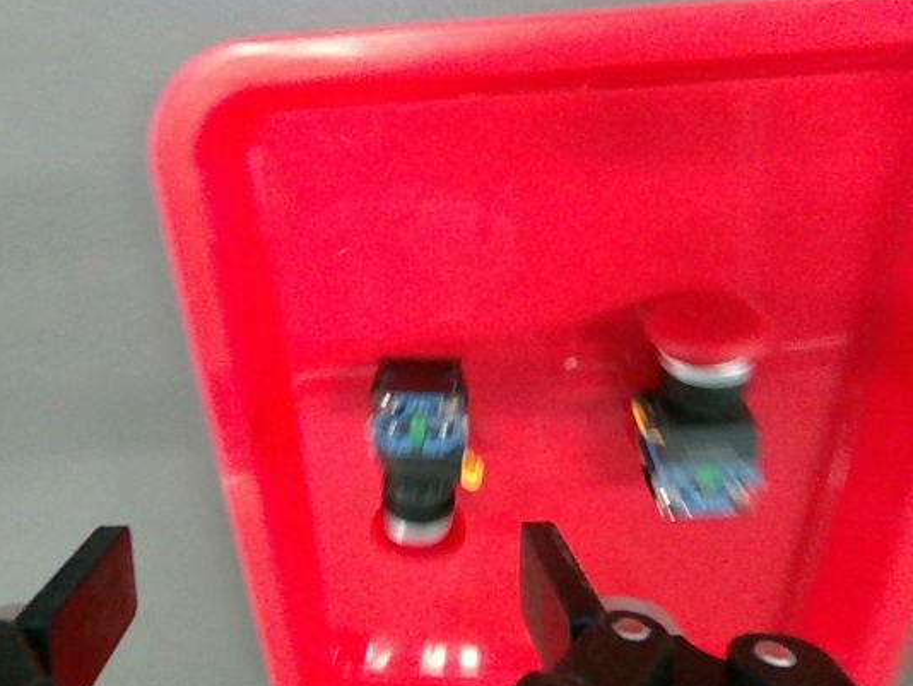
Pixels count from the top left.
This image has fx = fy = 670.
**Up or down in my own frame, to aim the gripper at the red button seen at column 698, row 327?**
Shift up.

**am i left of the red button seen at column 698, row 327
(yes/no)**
yes

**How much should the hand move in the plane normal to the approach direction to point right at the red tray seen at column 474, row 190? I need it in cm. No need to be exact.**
You'd move 4 centimetres to the right and 10 centimetres up.

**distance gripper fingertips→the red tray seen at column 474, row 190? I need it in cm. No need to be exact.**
I estimate 13 centimetres.

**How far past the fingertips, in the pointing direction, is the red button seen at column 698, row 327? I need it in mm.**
Close to 63 millimetres.

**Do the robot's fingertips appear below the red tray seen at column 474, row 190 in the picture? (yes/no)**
Yes.

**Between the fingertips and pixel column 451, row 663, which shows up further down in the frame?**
Pixel column 451, row 663 is further down in the frame.

